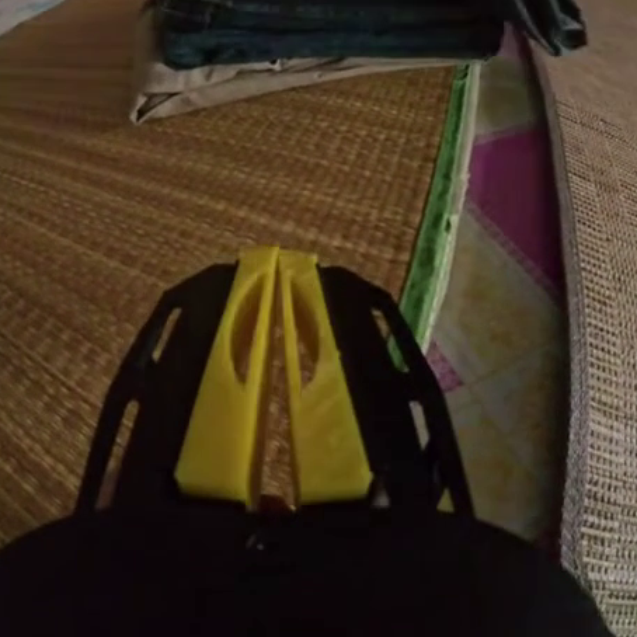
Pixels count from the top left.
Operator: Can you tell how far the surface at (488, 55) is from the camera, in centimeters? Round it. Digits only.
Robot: 38
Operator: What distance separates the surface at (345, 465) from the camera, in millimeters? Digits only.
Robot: 70
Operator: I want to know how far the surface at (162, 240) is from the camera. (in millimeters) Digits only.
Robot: 263
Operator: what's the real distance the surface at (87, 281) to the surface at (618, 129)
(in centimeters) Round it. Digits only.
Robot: 58
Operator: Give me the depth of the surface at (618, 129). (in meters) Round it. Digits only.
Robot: 0.37
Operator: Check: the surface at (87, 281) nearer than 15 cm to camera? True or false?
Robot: false
